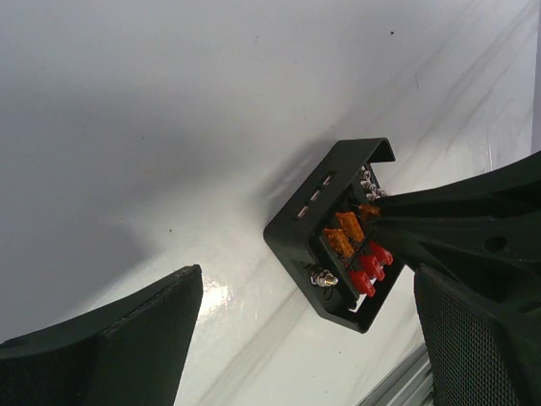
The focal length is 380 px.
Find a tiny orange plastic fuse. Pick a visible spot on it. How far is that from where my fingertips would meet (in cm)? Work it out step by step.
Where the fingertips would meet: pixel (291, 270), depth ≈ 15.0 cm
Tiny orange plastic fuse: pixel (349, 222), depth ≈ 20.1 cm
Ahead = object depth - fingertip depth = 20.1 - 15.0 = 5.1 cm
Right of the fingertips ≈ 2.8 cm
Down from the fingertips ≈ -1.9 cm
Distance = √(ahead² + right² + down²) = √(5.1² + 2.8² + (-1.9)²) = 6.1 cm
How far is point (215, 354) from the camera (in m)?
0.188
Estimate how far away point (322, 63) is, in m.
0.216
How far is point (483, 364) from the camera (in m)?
0.092
